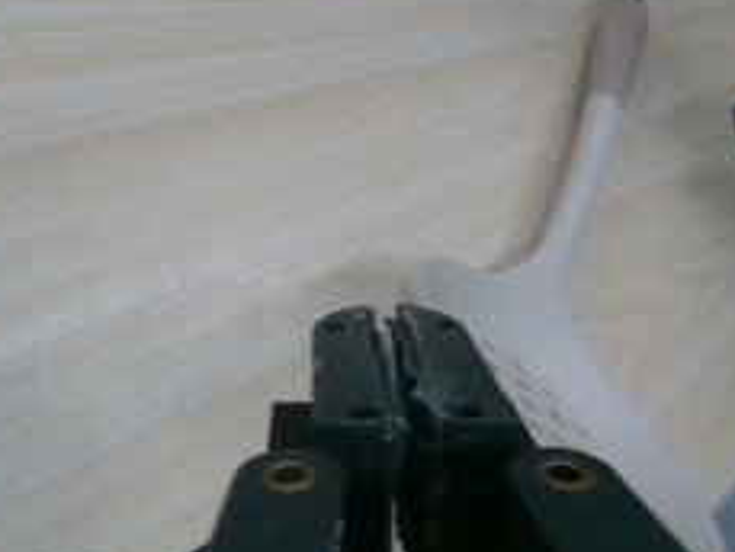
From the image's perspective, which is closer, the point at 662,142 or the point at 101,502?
the point at 101,502

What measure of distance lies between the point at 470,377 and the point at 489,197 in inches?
7.24

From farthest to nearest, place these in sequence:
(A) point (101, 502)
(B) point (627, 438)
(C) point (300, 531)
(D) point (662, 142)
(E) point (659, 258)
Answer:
(D) point (662, 142) > (E) point (659, 258) > (B) point (627, 438) > (A) point (101, 502) > (C) point (300, 531)

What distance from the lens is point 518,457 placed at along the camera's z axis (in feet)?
0.241

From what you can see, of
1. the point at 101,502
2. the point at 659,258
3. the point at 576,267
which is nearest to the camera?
the point at 101,502

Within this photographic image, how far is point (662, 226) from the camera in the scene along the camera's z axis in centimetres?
31.3

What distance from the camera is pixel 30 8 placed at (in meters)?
0.202

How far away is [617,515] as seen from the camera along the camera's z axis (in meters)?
0.065

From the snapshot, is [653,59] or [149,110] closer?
[149,110]

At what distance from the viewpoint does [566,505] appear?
0.066 m

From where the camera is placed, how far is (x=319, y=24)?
0.864 feet

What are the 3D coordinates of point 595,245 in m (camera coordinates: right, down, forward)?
(0.090, -0.012, 0.282)

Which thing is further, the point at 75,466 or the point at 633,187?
the point at 633,187

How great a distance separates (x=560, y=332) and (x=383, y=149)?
0.287 feet

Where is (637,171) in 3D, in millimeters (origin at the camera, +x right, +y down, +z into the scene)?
(121, -47, 325)

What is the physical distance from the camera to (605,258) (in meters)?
0.282

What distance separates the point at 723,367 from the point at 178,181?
0.225 meters

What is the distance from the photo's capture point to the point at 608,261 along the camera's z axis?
0.924 ft

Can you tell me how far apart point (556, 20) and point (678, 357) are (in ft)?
0.585

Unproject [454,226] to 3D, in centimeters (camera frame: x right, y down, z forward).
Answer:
(3.0, -1.7, 24.7)

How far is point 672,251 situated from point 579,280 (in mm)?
66

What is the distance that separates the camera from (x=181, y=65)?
22.0 cm

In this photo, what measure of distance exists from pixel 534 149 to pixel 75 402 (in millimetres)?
209
